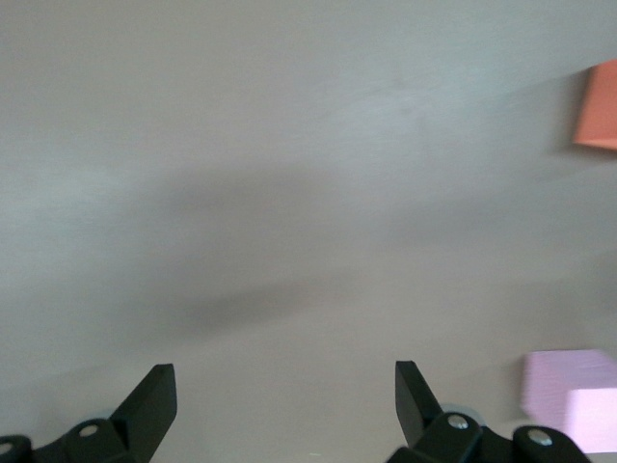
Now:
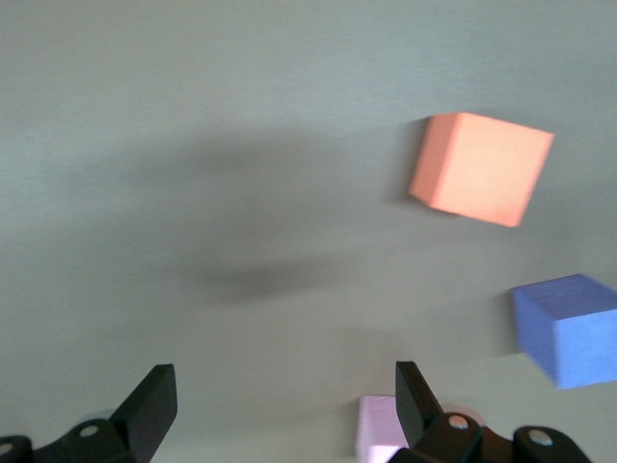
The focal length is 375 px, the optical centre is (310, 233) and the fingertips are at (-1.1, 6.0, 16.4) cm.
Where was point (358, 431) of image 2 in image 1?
[525, 389]
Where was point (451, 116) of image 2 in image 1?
out of view
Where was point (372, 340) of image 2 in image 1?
[541, 293]
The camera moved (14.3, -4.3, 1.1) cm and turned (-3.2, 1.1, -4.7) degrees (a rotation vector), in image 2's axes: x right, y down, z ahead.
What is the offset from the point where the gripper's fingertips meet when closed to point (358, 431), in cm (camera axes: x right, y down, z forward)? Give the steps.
Match in image 1: (525, 389)
Lens distortion: small
With the camera's turn undone = (525, 389) rotated by (3.2, -1.1, 4.7) degrees = (499, 380)
Shift in x = 499 − 358 = 141 px
Pixels from centre = 499 − 310 = 189 px
Depth = (focal length × move right − pixels from centre × move ahead) ÷ shift = (375 × 14.3 − 189 × 1.1) ÷ 141 = (5362.5 − 207.9) ÷ 141 = 5154.6 ÷ 141 = 36.6 cm
Right of the camera ≈ 4.6 cm
Down from the camera ≈ 19.7 cm
From the fingertips = (right, down, depth) − fingertips = (4.6, 19.7, 36.6) − (-1.1, 6.0, 16.4) = (5.7, 13.7, 20.2) cm
Between the fingers? no
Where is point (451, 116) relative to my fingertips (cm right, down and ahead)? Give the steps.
Match in image 1: out of view, so can't triangulate
Estimated depth ≈ 25.1 cm
Right of the camera = (x − centre x) × depth ÷ focal length = (451 − 310) × 25.1 ÷ 375 = 9.4 cm
Down from the camera = (y − centre y) × depth ÷ focal length = (116 − 233) × 25.1 ÷ 375 = -7.8 cm
From the fingertips = (right, down, depth) − fingertips = (9.4, -7.8, 25.1) − (-1.1, 6.0, 16.4) = (10.5, -13.8, 8.7) cm
Between the fingers? no
